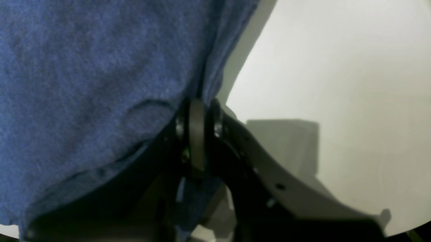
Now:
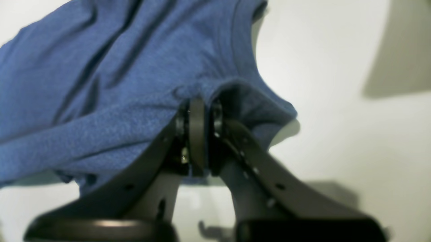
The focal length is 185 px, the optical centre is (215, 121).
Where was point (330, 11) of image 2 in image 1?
out of view
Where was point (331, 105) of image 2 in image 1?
out of view
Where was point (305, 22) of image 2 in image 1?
out of view
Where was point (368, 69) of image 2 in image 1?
out of view
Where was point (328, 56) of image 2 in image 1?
out of view
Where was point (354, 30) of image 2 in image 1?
out of view
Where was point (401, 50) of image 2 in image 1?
out of view
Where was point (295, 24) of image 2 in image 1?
out of view
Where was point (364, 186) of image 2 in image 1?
[396, 46]
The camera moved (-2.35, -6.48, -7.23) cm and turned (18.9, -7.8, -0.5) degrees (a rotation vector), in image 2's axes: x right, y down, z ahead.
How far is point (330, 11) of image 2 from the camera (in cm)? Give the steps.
In image 1: out of view, so can't triangulate
Depth ≈ 18.9 cm
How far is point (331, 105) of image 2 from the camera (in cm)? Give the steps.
In image 1: out of view, so can't triangulate
Depth ≈ 17.7 cm
